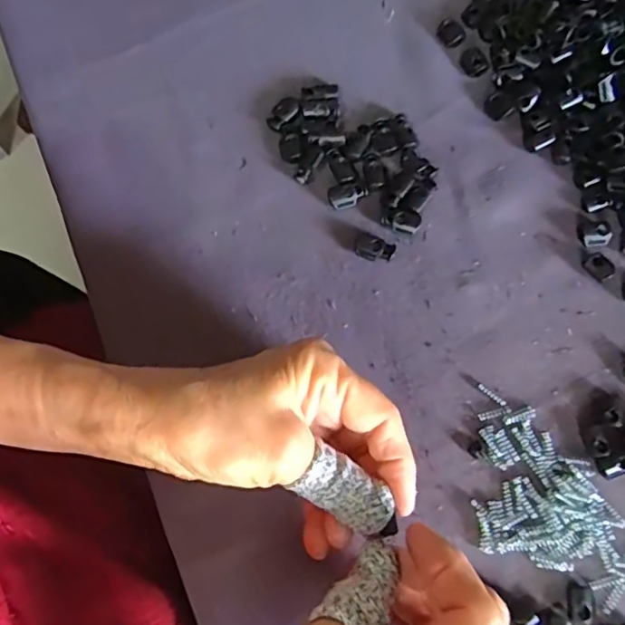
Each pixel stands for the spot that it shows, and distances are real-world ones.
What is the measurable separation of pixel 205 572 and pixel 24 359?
126 mm

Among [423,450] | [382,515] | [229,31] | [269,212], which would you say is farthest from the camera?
[229,31]

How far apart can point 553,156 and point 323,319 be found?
0.507 feet

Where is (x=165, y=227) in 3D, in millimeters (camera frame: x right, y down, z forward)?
(-78, -45, 310)

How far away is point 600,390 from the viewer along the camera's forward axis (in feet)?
0.944

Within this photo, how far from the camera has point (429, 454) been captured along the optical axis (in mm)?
281

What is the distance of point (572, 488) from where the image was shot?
0.889 ft

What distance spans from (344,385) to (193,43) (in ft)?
0.759

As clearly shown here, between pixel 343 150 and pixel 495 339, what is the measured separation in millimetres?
127

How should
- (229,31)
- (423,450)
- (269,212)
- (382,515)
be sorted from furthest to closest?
1. (229,31)
2. (269,212)
3. (423,450)
4. (382,515)

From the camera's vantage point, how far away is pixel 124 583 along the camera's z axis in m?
0.273

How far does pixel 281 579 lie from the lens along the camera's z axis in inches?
10.52

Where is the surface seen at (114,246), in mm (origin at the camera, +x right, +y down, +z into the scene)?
(-104, -35, 308)

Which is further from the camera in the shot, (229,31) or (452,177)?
(229,31)

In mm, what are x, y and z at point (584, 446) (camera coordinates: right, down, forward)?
(130, 64, 280)

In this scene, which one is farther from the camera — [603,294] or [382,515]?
[603,294]

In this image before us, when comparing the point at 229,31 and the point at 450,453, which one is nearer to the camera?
the point at 450,453

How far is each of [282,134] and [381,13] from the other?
0.336 ft

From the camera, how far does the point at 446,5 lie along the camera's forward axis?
347 mm

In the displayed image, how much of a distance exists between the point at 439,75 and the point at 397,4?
0.185 ft

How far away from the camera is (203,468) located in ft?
0.719

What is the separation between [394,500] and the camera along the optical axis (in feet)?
0.778

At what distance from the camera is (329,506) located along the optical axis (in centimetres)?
23.5
